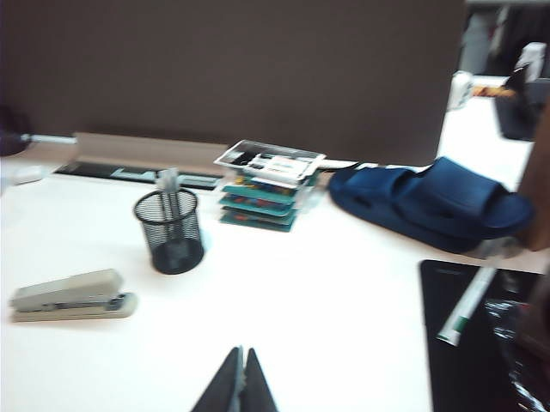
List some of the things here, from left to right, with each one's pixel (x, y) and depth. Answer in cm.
beige stapler: [96, 294]; 49.8 cm
black mesh pen holder: [169, 221]; 52.8 cm
black monitor: [360, 80]; 71.4 cm
blue slipper: [447, 206]; 56.8 cm

